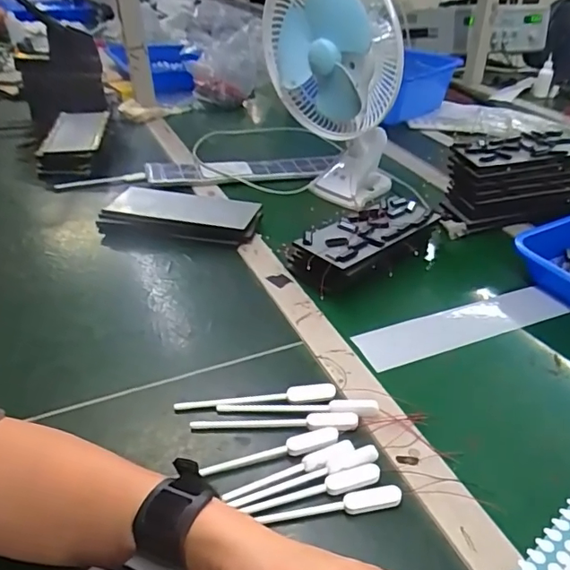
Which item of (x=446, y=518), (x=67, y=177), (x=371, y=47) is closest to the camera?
(x=446, y=518)

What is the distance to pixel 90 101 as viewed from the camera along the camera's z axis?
106.1 centimetres

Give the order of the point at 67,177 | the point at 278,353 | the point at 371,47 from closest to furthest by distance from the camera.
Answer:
the point at 278,353, the point at 371,47, the point at 67,177

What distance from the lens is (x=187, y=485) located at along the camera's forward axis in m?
0.279

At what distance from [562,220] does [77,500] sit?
651 mm

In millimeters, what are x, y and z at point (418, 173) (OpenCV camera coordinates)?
(239, -193, 909)

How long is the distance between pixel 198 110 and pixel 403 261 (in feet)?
2.486

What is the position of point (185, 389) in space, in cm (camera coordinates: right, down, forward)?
(-9.2, 10.1, 49.0)

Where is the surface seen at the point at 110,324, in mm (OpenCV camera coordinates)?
(-185, 46, 572)

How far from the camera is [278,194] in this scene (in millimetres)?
855

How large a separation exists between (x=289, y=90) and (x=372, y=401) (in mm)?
514

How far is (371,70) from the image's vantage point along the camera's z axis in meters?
0.731

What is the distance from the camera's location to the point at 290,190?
868 millimetres

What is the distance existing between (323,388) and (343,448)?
7.4cm

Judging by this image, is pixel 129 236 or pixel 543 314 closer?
pixel 543 314

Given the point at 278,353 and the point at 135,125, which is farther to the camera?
the point at 135,125

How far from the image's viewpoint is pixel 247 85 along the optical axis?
120.1 centimetres

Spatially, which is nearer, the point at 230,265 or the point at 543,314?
the point at 543,314

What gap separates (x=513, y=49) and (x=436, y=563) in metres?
1.588

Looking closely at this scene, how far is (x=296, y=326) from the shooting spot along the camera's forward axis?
1.859 ft

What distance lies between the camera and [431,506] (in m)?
0.369

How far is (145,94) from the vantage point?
116.2cm

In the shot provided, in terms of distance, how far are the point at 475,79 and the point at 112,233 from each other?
3.979ft
